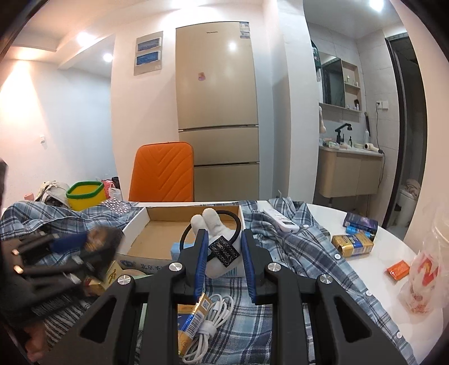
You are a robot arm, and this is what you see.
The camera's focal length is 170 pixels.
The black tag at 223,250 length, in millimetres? 20 millimetres
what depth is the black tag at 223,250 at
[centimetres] 11.7 centimetres
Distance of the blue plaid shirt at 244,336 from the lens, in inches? 5.8 inches
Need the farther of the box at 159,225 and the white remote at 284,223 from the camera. the box
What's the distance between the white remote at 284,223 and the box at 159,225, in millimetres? 288 millimetres
